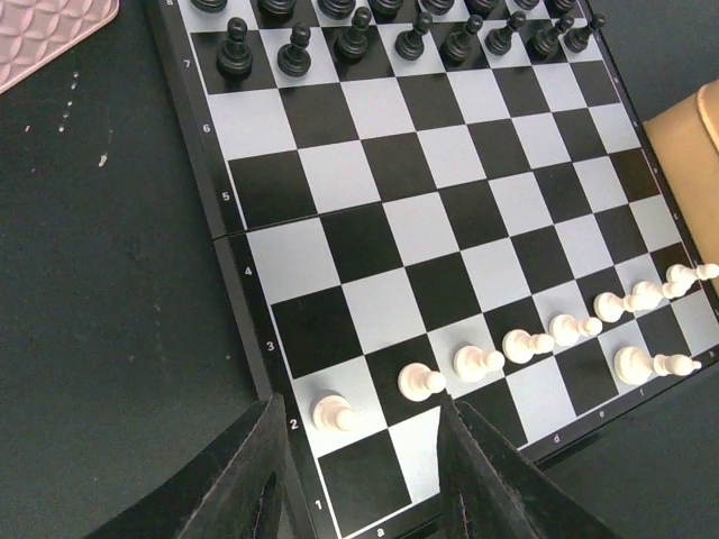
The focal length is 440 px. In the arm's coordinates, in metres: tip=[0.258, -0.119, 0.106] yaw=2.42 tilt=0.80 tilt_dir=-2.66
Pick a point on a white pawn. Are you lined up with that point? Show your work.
White pawn: at (418, 381)
Going straight down, the gripper lands at: (290, 412)
Offset right in the image ≈ 0.050 m
Offset up in the image ≈ 0.012 m
Image right, in the arm's axes = (cos(yaw), sin(yaw)) = (cos(2.42), sin(2.42)) = (-0.751, 0.661)
Image up, in the arm's axes = (-sin(yaw), cos(yaw)) = (-0.661, -0.751)
Move = offset right × image right + offset up × image up = 0.050 × (-0.751, 0.661) + 0.012 × (-0.661, -0.751) = (-0.045, 0.024) m
Target = tip + move = (0.258, -0.119) + (-0.045, 0.024) = (0.213, -0.095) m
Distance to move = √((-0.045)² + 0.024²) = 0.051 m
Lined up (within 0.02 m)? 0.051 ≥ 0.02, so no
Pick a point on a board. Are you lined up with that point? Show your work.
Board: at (408, 212)
Going straight down, the gripper lands at: (290, 412)
Offset right in the image ≈ 0.050 m
Offset up in the image ≈ 0.091 m
Image right, in the arm's axes = (cos(yaw), sin(yaw)) = (cos(2.42), sin(2.42)) = (-0.751, 0.661)
Image up, in the arm's axes = (-sin(yaw), cos(yaw)) = (-0.661, -0.751)
Move = offset right × image right + offset up × image up = 0.050 × (-0.751, 0.661) + 0.091 × (-0.661, -0.751) = (-0.098, -0.035) m
Target = tip + move = (0.258, -0.119) + (-0.098, -0.035) = (0.160, -0.154) m
Distance to move = √((-0.098)² + (-0.035)²) = 0.104 m
Lined up (within 0.02 m)? 0.104 ≥ 0.02, so no
